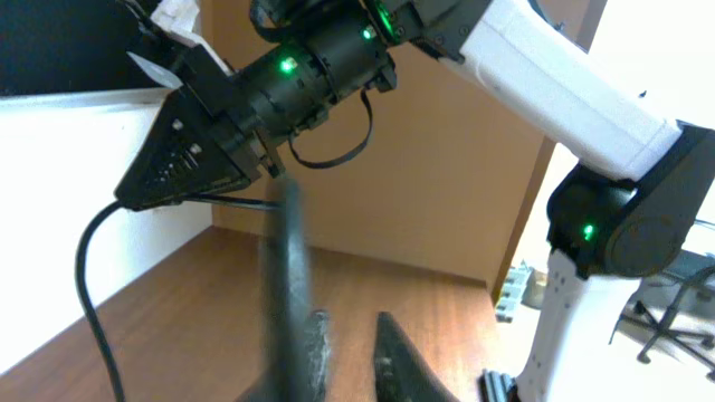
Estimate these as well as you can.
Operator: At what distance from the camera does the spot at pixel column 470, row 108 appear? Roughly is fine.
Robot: 840 mm
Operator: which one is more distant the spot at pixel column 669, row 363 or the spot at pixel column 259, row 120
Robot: The spot at pixel column 669, row 363
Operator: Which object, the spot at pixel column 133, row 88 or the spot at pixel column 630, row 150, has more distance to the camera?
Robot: The spot at pixel column 133, row 88
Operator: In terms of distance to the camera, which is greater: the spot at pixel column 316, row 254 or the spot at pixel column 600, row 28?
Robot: The spot at pixel column 316, row 254
